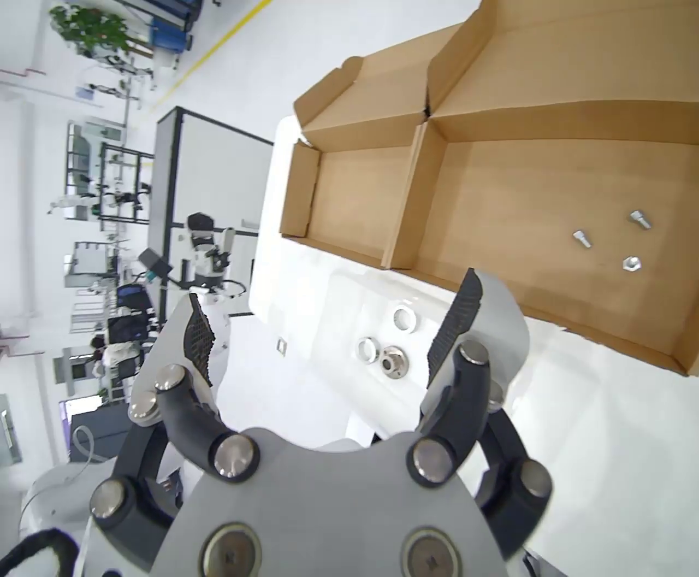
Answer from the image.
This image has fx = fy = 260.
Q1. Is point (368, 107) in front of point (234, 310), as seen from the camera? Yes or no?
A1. Yes.

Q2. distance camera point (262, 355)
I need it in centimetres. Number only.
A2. 244.8

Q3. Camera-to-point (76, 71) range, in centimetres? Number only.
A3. 370.2

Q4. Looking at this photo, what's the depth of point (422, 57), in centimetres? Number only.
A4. 48.2

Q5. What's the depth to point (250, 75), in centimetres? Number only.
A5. 252.7

